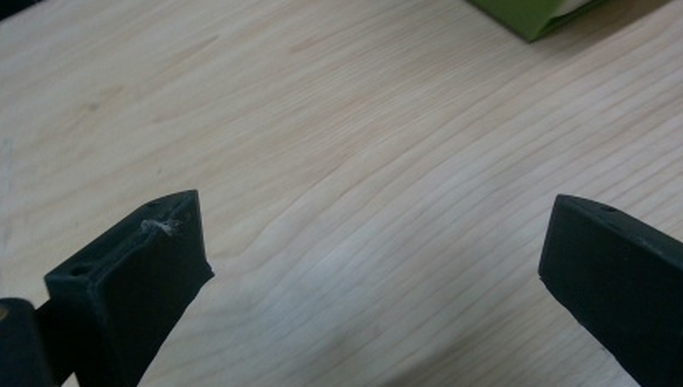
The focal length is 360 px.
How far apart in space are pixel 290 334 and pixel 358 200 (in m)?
0.060

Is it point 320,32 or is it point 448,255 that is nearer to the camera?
point 448,255

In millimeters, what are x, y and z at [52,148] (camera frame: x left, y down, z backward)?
(182, -29, -223)

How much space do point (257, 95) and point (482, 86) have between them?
12.0 centimetres

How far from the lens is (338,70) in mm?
200

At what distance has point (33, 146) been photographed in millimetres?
228

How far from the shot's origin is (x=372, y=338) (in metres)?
0.126

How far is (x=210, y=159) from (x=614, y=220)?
0.559 ft

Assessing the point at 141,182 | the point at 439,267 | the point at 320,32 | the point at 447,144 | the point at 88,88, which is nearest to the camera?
the point at 439,267

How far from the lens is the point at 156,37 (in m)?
0.261

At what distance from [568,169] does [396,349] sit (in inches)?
3.79

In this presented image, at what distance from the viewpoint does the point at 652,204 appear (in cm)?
12.7

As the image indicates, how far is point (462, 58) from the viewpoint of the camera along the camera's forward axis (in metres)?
0.183

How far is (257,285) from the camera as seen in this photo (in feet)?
0.480

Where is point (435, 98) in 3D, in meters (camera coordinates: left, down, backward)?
(-0.046, -0.046, -0.174)

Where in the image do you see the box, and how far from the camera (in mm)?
(534, 12), 163 mm

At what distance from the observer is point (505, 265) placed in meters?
0.129

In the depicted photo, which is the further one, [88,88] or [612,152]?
[88,88]
